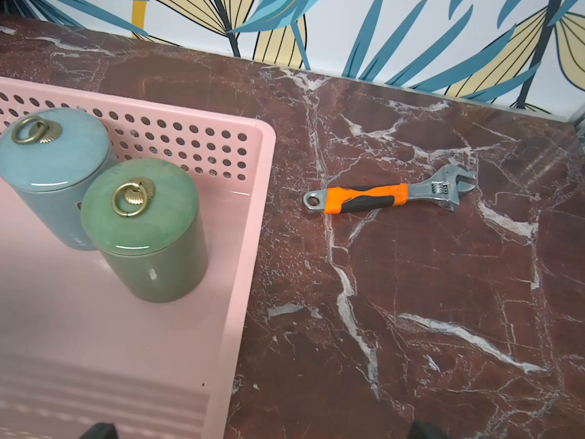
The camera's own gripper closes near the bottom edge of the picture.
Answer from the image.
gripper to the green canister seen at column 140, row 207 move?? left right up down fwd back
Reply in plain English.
8.1 cm left, 2.9 cm up and 13.0 cm forward to reach the green canister seen at column 140, row 207.
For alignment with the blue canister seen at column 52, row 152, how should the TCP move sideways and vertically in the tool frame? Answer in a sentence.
Move 15.2 cm left and 5.6 cm up to align with the blue canister seen at column 52, row 152.
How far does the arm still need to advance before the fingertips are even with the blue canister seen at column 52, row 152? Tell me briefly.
Close to 16.6 cm.
